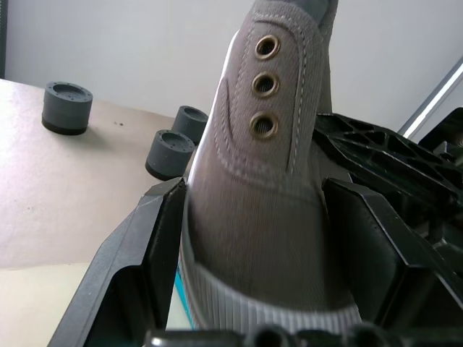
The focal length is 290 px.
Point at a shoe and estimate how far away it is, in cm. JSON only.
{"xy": [259, 260], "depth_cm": 8.2}
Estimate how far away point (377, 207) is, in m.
0.074
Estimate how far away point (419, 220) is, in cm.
10.4
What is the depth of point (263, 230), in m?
0.083
